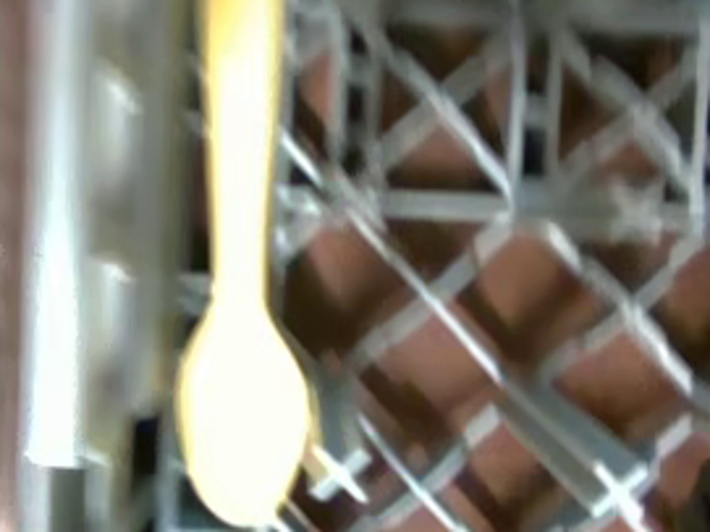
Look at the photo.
(1) Does the point at (611, 514) or the point at (205, 444) sit farther from the camera?
1. the point at (205, 444)
2. the point at (611, 514)
Solution: 2. the point at (611, 514)
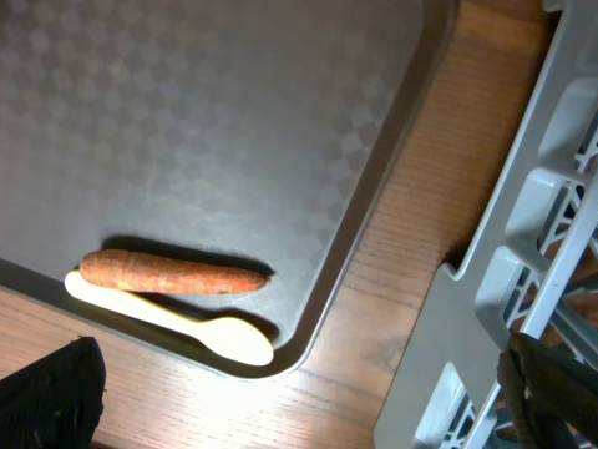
(2) Does the point at (274, 134) or the point at (14, 247) sit farther from the camera?
1. the point at (274, 134)
2. the point at (14, 247)
Solution: 2. the point at (14, 247)
